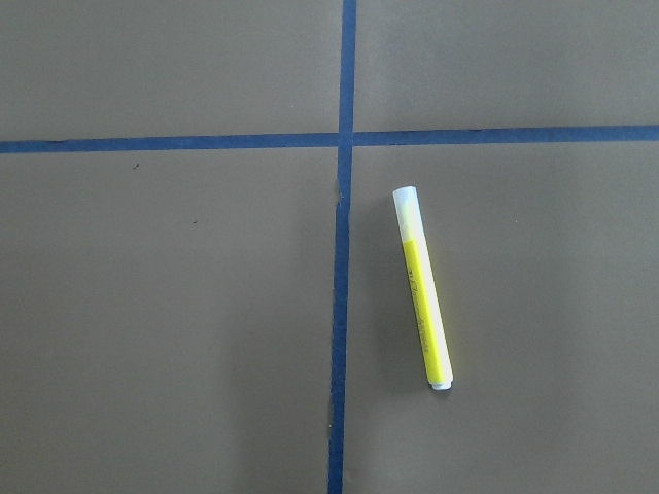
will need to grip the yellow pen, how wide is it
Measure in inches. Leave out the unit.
0.6
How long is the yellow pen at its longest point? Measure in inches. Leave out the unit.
5.2
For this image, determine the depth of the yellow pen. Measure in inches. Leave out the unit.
12.4
